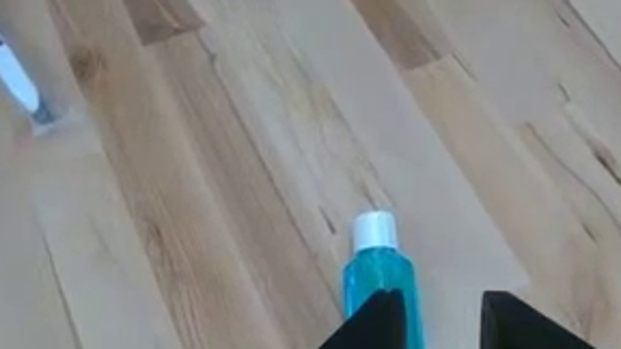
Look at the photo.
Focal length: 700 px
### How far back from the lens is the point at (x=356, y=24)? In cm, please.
44.7 centimeters.

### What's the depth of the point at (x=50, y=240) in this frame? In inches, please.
Roughly 14.9 inches.

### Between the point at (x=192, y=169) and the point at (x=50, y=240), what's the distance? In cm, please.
Close to 8.2 centimeters.

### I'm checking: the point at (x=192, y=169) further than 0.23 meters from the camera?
yes

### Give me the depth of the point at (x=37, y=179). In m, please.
The camera is 0.396 meters from the point at (x=37, y=179).

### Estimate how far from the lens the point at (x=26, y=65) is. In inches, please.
Approximately 17.1 inches.

